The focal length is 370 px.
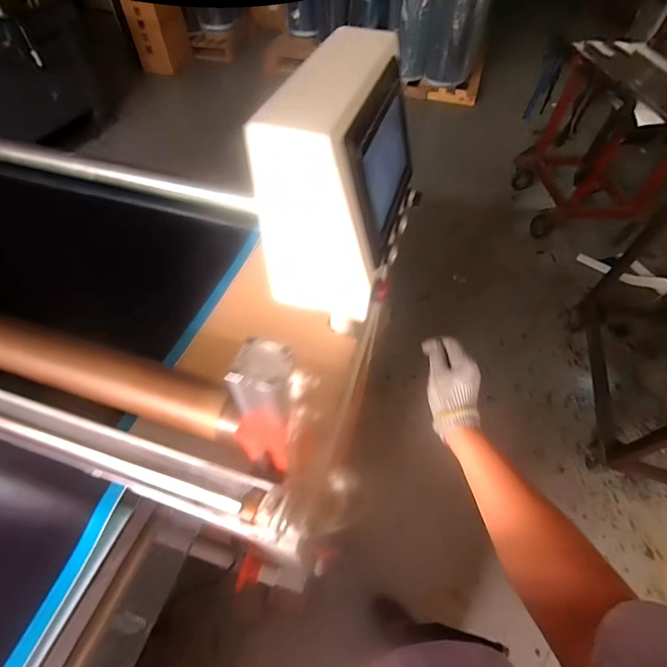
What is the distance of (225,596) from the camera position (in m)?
1.17

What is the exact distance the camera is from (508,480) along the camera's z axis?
408mm

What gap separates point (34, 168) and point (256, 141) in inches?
40.43

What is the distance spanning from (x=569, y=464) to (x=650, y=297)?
115.9cm

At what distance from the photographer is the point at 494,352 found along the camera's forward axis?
5.840ft

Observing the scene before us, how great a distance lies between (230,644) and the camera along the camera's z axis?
1.12 m

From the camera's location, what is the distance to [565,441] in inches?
60.87

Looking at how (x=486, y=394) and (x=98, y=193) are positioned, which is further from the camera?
(x=486, y=394)

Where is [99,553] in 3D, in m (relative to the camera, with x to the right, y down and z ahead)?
(-0.348, 0.328, 0.546)

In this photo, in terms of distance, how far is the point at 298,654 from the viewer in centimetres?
110.3

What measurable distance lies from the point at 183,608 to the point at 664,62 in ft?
10.43

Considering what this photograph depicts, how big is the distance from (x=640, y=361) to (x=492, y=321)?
2.408 feet

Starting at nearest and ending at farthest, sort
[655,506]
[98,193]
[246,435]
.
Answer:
1. [246,435]
2. [98,193]
3. [655,506]

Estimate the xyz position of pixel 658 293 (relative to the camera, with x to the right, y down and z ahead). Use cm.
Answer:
(183.0, -22.3, 206.6)

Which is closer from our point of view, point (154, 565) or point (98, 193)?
point (154, 565)

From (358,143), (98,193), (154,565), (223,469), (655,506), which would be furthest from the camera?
(655,506)

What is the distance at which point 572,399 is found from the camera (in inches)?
64.28

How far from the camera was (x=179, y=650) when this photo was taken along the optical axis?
110.1 cm

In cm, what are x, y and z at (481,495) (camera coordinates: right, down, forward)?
(17.0, 18.6, 42.1)

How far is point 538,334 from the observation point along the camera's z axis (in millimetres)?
1808

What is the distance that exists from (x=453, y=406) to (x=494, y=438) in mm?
1490

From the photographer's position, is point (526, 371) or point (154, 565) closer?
point (154, 565)

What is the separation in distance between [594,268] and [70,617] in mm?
2577
